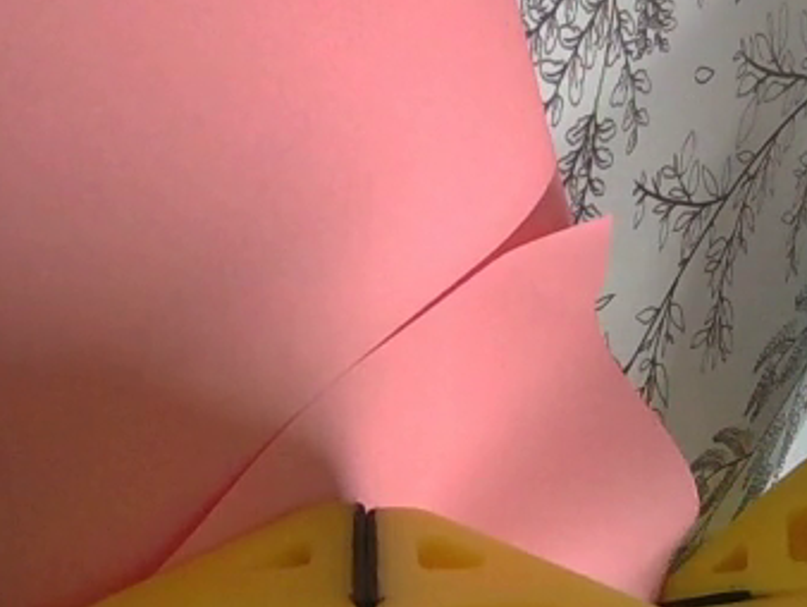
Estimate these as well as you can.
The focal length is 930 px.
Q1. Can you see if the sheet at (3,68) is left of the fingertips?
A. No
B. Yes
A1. B. Yes

